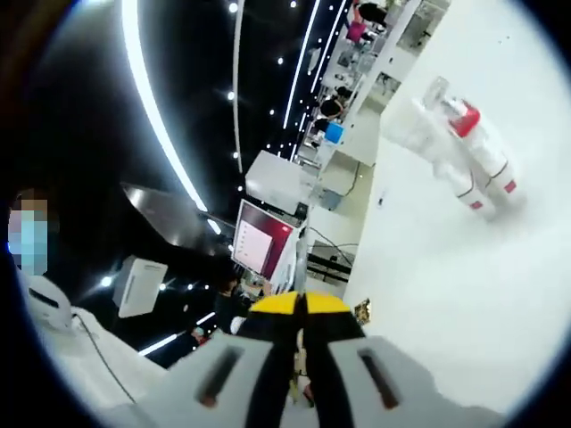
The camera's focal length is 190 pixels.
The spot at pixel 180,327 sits three hundred forty-two centimetres from the camera.
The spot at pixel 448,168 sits fourteen centimetres from the camera.
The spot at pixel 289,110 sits five hundred seven centimetres from the camera.
